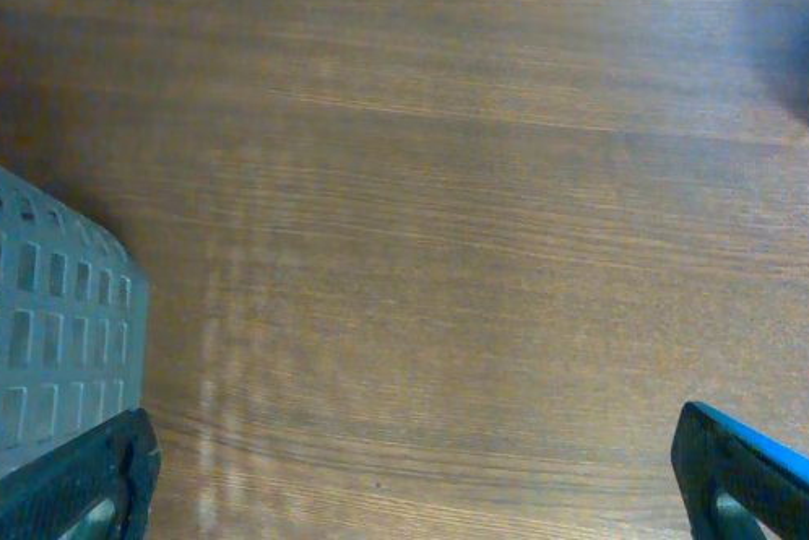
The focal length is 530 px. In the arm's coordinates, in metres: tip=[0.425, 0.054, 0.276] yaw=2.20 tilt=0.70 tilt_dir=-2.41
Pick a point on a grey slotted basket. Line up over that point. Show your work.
Grey slotted basket: at (21, 282)
Going straight down, the gripper lands at: (451, 393)
Gap right in the picture ≈ -0.209 m
Gap up in the picture ≈ 0.053 m
Picture right, in the arm's axes = (cos(yaw), sin(yaw)) = (cos(2.20), sin(2.20)) = (-0.589, 0.808)
Picture up, in the arm's axes = (-sin(yaw), cos(yaw)) = (-0.808, -0.589)
Move = gap right · picture right + gap up · picture up = -0.209 · (-0.589, 0.808) + 0.053 · (-0.808, -0.589) = (0.080, -0.200) m
Goal = tip + move = (0.425, 0.054) + (0.080, -0.200) = (0.505, -0.146) m
Length of the move = √(0.080² + (-0.200)²) = 0.215 m
Already lined up (within 0.02 m)? 0.215 ≥ 0.02, so no
